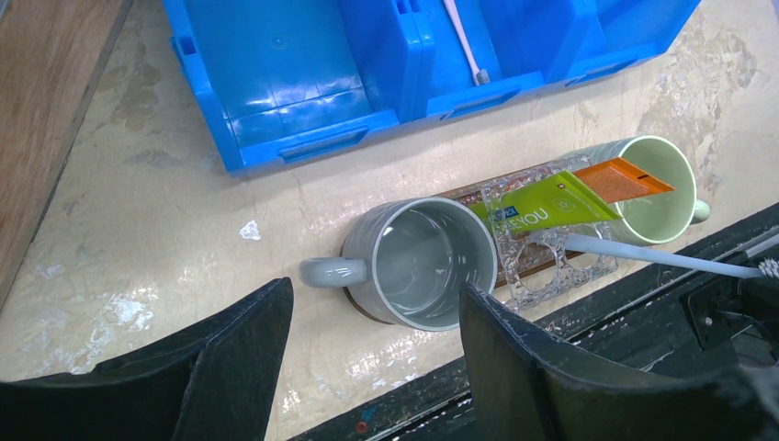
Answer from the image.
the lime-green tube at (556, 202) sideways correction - right by 0.108m
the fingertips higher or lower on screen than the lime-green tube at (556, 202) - lower
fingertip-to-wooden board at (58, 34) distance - 0.336m
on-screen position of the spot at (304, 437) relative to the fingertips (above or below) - below
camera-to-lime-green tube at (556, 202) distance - 0.247m
